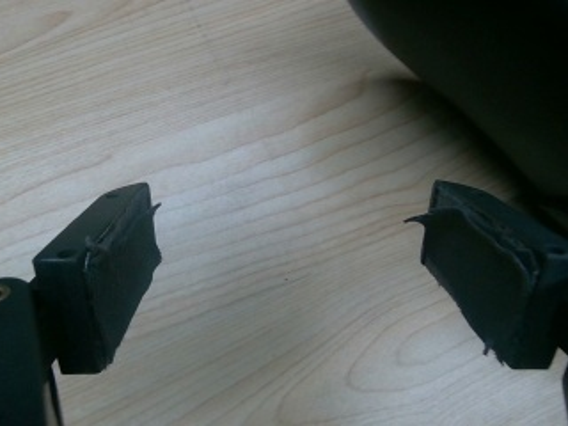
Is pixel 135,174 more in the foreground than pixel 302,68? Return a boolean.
true

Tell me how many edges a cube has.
A cube has 12 edges.

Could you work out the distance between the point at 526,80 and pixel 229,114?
5 inches

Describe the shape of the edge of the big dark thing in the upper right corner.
Its edge is smooth and curved.

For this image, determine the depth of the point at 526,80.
5 inches

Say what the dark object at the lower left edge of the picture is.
It is one of the gripper's fingers, with a worn dark pad on it.

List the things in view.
In view are two dark gripper fingers, a pale wood-grain surface and a large dark object with a curved edge.

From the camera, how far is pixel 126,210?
3 inches

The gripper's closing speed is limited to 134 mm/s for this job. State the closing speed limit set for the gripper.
The gripper's closing speed limit is 134 mm/s.

